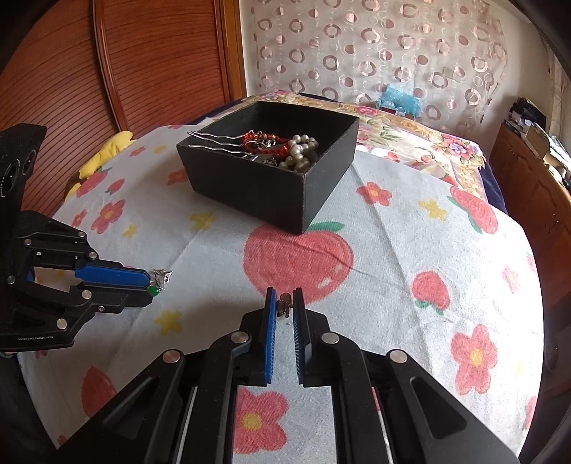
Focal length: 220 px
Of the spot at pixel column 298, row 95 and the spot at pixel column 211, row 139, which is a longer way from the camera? The spot at pixel column 298, row 95.
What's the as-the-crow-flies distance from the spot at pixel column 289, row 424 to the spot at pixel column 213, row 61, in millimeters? 1400 millimeters.
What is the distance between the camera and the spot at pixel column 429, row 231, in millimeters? 166 millimeters.
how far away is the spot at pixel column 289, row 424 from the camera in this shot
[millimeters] 89 millimeters.
